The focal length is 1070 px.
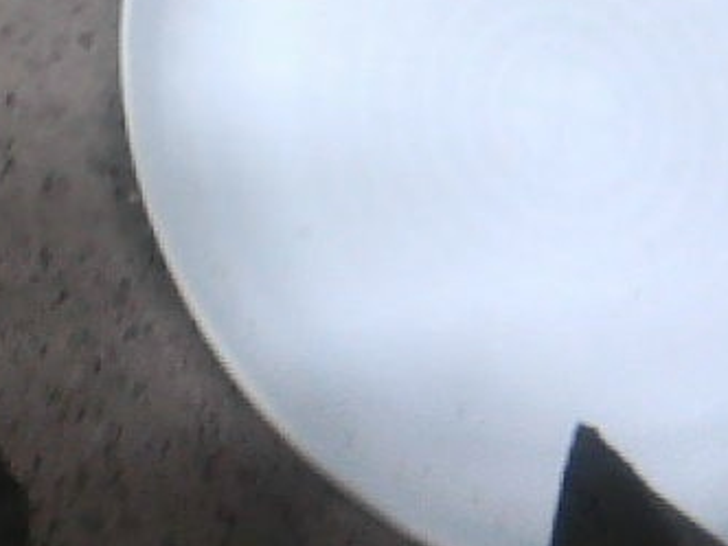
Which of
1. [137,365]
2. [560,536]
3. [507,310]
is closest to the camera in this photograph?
[560,536]

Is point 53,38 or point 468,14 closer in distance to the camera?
point 53,38

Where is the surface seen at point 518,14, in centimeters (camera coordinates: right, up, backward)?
(3.3, 5.5, -23.2)

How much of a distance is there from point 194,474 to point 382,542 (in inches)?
1.44

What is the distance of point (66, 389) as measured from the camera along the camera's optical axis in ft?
0.615

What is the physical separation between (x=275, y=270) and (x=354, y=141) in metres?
0.032

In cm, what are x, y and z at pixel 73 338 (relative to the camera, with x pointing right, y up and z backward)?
(-5.2, -1.2, -19.0)

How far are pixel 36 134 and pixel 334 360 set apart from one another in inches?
2.76

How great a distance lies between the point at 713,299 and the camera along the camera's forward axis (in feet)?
0.742

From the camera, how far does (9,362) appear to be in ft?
0.610

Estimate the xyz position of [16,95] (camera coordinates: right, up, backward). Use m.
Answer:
(-0.065, 0.033, -0.199)

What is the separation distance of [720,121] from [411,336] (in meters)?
0.086

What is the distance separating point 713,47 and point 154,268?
0.132 meters

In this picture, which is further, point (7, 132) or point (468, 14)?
point (468, 14)

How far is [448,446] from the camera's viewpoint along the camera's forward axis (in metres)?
0.203

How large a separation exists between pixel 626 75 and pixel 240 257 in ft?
0.308

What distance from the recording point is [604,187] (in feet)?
0.742

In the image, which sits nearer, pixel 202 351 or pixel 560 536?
pixel 560 536

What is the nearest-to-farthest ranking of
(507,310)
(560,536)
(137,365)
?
(560,536), (137,365), (507,310)

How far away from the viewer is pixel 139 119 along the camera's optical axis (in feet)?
0.613

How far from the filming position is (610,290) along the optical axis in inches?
8.68

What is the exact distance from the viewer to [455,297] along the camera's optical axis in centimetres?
21.1

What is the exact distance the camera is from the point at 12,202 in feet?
0.635
